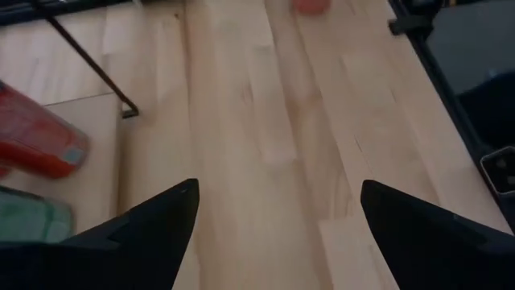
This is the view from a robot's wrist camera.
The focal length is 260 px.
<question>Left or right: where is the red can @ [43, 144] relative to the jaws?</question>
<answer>left</answer>
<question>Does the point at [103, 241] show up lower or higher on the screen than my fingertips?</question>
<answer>lower</answer>
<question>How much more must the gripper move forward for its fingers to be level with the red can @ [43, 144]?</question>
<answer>13.6 centimetres</answer>
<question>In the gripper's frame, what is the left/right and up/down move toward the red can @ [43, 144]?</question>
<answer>left by 21.7 centimetres, then down by 2.6 centimetres</answer>
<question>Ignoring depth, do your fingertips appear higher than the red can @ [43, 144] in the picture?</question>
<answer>no</answer>
